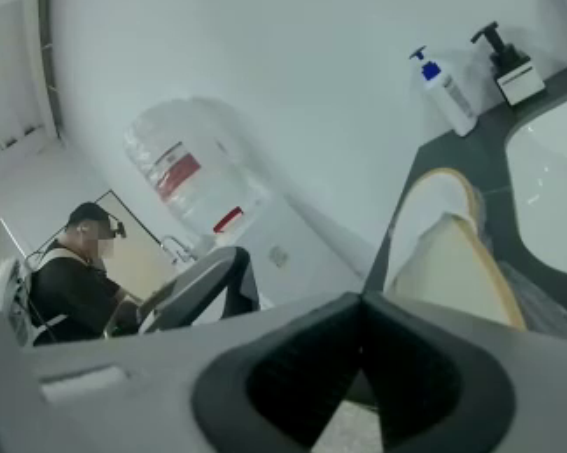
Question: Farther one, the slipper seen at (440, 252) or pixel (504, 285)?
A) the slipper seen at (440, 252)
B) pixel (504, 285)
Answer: A

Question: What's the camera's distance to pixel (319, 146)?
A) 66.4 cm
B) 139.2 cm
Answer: A

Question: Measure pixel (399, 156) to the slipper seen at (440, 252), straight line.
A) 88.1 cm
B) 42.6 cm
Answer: B

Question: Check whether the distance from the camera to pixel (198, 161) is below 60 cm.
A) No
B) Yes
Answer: A

